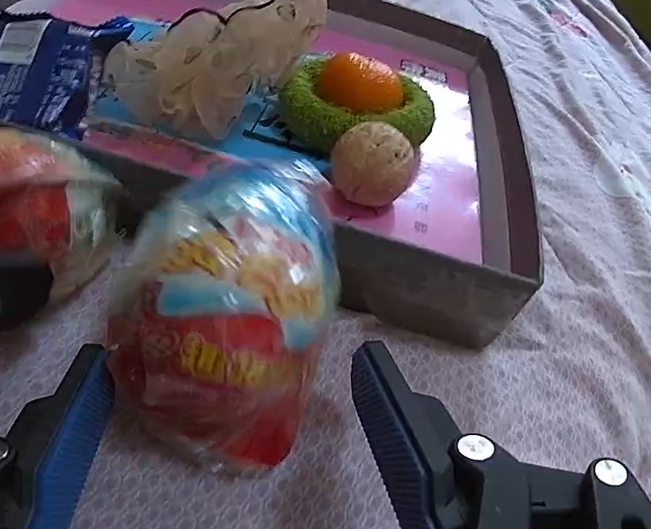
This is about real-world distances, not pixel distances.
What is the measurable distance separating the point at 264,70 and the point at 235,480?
140mm

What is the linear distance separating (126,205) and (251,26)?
0.084m

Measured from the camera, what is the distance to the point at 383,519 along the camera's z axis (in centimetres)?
11.9

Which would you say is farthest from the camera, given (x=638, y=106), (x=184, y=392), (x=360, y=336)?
(x=638, y=106)

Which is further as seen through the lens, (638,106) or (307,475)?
(638,106)

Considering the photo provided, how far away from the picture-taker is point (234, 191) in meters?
0.114

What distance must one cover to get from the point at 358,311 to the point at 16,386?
11.0 cm

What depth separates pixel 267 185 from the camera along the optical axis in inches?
4.64

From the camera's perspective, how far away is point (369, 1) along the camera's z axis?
29.5 cm

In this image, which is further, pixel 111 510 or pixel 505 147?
pixel 505 147

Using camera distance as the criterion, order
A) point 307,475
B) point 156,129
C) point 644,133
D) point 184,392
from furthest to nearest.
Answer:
point 644,133 → point 156,129 → point 307,475 → point 184,392

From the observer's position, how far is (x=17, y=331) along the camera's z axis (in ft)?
0.394

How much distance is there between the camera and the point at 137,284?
102 millimetres

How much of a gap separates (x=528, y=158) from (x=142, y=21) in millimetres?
242

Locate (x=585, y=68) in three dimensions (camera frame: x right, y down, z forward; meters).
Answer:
(0.252, -0.173, 0.386)

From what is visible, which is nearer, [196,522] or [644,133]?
[196,522]

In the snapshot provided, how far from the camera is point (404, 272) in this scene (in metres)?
0.151

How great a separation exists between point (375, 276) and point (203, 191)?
0.210 feet

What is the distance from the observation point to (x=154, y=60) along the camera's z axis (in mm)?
172

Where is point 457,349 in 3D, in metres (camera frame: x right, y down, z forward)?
(0.047, 0.030, 0.167)

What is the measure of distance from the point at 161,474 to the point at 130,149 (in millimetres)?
132

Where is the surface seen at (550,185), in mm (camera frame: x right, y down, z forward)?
(127, -41, 250)

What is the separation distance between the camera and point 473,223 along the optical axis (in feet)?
0.667
